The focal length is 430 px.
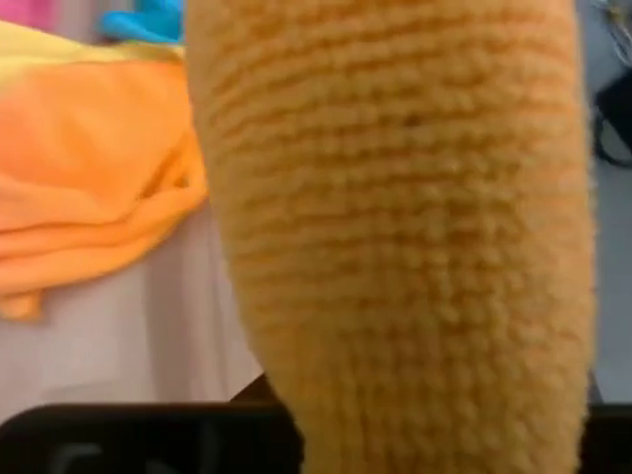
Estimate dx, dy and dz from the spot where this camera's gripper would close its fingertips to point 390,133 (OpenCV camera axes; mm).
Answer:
(-5, -33, -50)

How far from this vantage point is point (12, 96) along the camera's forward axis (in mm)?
296

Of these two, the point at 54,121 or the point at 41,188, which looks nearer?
the point at 41,188

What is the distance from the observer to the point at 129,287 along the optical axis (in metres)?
0.325

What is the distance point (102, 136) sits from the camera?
1.065 feet

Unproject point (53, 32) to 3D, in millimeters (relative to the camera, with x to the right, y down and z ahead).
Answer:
(-223, -175, 372)

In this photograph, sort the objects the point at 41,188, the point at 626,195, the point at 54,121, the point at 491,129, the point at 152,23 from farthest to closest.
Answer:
the point at 626,195, the point at 152,23, the point at 54,121, the point at 41,188, the point at 491,129

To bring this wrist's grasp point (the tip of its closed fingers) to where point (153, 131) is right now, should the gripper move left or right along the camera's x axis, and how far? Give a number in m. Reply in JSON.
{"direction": "left", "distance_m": 0.139}

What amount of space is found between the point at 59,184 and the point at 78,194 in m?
0.018

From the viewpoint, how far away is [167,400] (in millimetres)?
306

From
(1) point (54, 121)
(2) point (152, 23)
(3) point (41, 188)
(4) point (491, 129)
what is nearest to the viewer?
(4) point (491, 129)

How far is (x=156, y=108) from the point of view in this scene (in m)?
0.341

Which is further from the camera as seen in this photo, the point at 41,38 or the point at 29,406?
the point at 41,38

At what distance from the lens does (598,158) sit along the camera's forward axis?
1.886 metres

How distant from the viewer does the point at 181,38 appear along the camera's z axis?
1.238ft

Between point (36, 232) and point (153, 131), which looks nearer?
point (36, 232)

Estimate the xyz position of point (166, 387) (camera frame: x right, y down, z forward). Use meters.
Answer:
(-0.107, 0.108, 0.310)

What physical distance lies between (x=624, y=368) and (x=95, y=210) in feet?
5.988

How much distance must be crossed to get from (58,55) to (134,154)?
0.355 feet

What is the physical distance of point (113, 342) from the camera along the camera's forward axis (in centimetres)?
30.9

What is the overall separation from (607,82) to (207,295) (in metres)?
2.269

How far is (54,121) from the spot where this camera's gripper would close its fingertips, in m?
0.308

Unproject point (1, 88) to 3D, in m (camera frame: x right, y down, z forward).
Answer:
(-0.219, -0.103, 0.307)

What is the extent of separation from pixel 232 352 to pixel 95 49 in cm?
27.1

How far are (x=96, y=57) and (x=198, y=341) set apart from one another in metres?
0.244

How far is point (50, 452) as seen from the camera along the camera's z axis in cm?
3.6

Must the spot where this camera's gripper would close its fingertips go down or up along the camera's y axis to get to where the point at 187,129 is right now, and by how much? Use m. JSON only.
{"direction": "up", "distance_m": 0.101}
